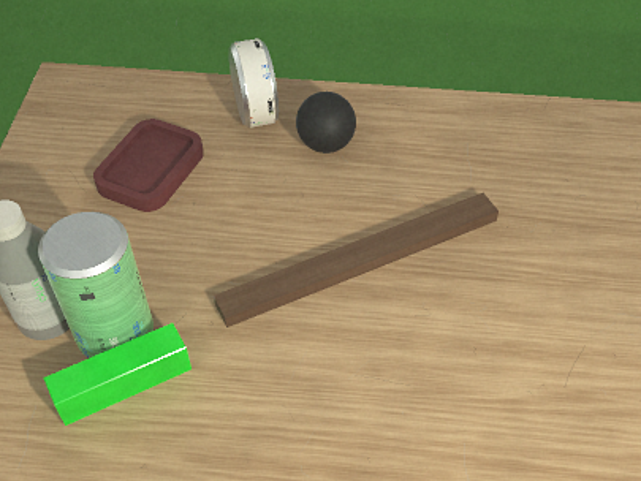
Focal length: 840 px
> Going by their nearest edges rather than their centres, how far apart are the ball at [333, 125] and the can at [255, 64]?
~1.9 centimetres
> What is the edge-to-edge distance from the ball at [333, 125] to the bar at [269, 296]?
~11.1 centimetres
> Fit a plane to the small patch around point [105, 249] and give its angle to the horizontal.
~1 degree
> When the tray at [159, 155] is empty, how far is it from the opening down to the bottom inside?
~0.8 centimetres
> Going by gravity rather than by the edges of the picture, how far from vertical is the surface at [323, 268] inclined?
~89 degrees
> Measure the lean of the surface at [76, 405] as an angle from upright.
~1 degree
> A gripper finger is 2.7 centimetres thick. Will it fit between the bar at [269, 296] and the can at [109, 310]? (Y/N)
Y
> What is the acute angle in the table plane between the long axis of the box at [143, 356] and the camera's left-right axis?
~29 degrees
